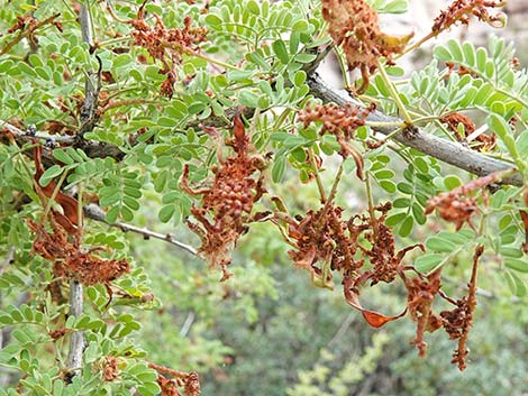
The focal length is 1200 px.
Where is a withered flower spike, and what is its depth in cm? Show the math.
Position in the image: (227, 201)
Edges: (209, 265), (240, 119)
Size in pixels = √((240 - 209)² + (265 - 119)²) = 149 px
Physical size ≈ 7.1 cm
Distance from the camera = focal length × physical size / size in pixels = 1200 × 7.1 / 149 = 57.2 cm
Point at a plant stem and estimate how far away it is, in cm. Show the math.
Position in the image: (394, 93)
Edges: (378, 60), (410, 125)
Size in pixels = √((410 - 378)² + (125 - 60)²) = 72 px
Physical size ≈ 3.4 cm
Distance from the camera = focal length × physical size / size in pixels = 1200 × 3.4 / 72 = 56.7 cm
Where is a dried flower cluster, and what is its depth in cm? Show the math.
Position in the image: (387, 265)
Edges: (274, 213), (467, 328)
Size in pixels = √((467 - 274)² + (328 - 213)²) = 225 px
Physical size ≈ 11.2 cm
Distance from the camera = focal length × physical size / size in pixels = 1200 × 11.2 / 225 = 59.7 cm
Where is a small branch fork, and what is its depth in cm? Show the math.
Position in the image: (420, 137)
Edges: (308, 83), (521, 184)
Size in pixels = √((521 - 308)² + (184 - 83)²) = 236 px
Physical size ≈ 11.2 cm
Distance from the camera = focal length × physical size / size in pixels = 1200 × 11.2 / 236 = 56.9 cm
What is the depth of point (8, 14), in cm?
77.8
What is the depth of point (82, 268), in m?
0.67
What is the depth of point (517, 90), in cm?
55.7
